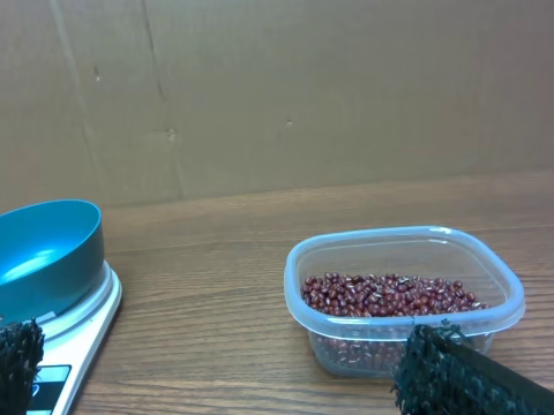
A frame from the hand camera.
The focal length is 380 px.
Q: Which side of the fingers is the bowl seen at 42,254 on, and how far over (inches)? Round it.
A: 9 to the left
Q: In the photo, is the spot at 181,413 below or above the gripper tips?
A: below
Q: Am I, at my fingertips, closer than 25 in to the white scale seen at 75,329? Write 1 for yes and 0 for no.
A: 1
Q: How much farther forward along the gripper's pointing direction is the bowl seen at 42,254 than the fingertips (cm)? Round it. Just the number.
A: 30
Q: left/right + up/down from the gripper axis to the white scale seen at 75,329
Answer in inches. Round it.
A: 6 to the left / 7 down
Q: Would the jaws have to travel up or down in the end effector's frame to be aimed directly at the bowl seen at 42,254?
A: down
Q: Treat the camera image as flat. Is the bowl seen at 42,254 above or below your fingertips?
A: above
